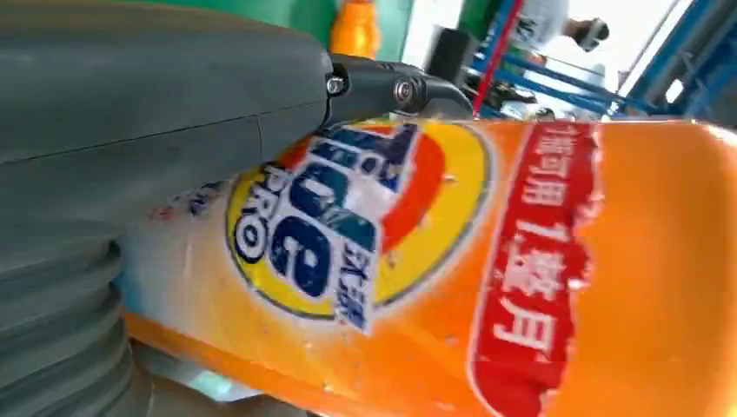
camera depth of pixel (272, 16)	419 mm
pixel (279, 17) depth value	429 mm
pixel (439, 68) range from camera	1189 mm
